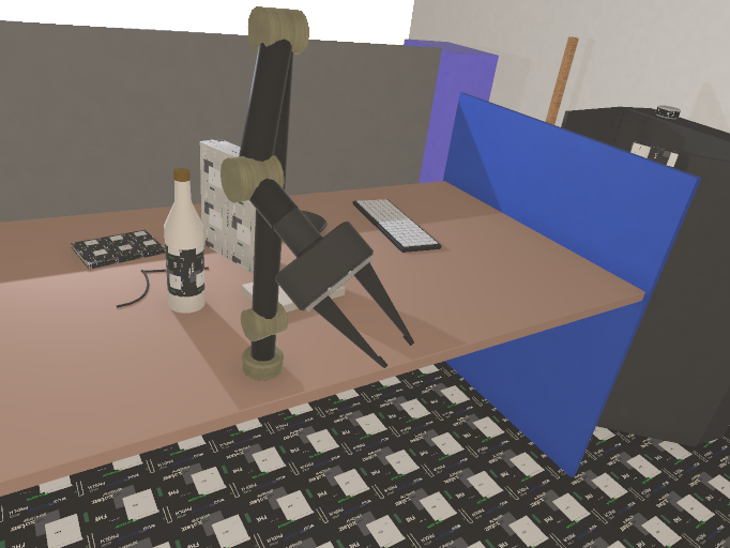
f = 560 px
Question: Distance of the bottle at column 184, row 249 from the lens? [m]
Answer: 1.13 m

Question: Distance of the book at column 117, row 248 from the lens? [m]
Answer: 1.38 m

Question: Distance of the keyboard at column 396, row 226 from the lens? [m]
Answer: 1.70 m

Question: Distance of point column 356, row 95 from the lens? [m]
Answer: 2.03 m

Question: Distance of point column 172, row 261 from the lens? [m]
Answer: 1.14 m

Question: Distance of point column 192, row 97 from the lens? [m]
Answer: 1.74 m

